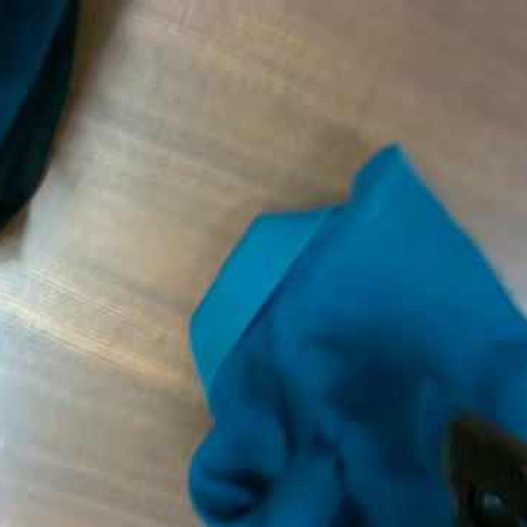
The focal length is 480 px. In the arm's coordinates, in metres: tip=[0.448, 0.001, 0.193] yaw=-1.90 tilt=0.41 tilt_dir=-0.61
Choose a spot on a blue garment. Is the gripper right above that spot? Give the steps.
Blue garment: pixel (366, 337)
Going straight down, the gripper lands at: (175, 296)
Offset right in the image ≈ 0.122 m
Offset up in the image ≈ -0.025 m
Image right, in the arm's axes = (cos(yaw), sin(yaw)) = (cos(-1.90), sin(-1.90)) = (-0.323, -0.946)
Image up, in the arm's axes = (-sin(yaw), cos(yaw)) = (0.946, -0.323)
Move = offset right × image right + offset up × image up = 0.122 × (-0.323, -0.946) + (-0.025) × (0.946, -0.323) = (-0.063, -0.107) m
Target = tip + move = (0.448, 0.001) + (-0.063, -0.107) = (0.385, -0.106) m
Length of the move = √((-0.063)² + (-0.107)²) = 0.124 m
Lined up (within 0.02 m)? 0.124 ≥ 0.02, so no
